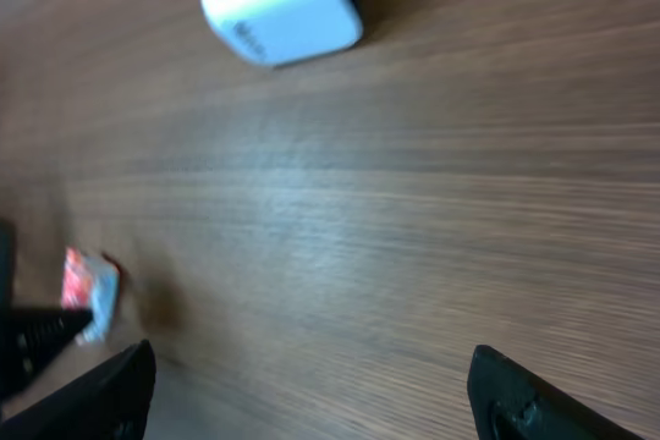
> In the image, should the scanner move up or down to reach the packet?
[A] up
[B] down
[B] down
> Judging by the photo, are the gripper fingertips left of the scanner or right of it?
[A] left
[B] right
[B] right
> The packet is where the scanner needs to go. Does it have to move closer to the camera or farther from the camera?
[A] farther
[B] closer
[A] farther
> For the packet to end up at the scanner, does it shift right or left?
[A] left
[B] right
[B] right
